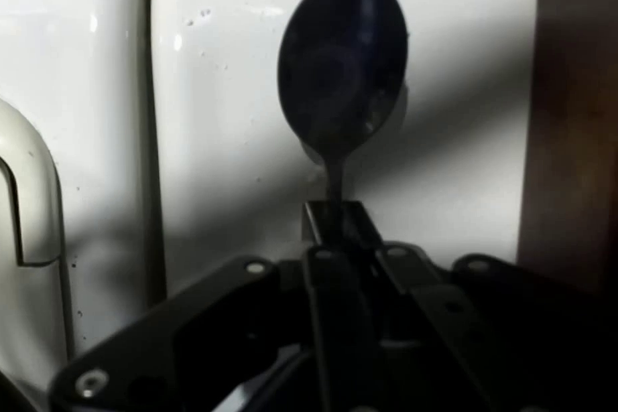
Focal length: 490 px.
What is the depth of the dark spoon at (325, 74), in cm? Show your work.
Real size ≈ 4.0 cm
Endpoints: (280, 49), (391, 111)
Size in the image = sqrt((391 - 280)^2 + (111 - 49)^2) = 127 px
Distance from the camera = focal length * real size / size in the image = 490 * 4.0 / 127 = 15.4 cm
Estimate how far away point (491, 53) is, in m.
0.178
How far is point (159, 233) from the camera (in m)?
0.190
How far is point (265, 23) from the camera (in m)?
0.176
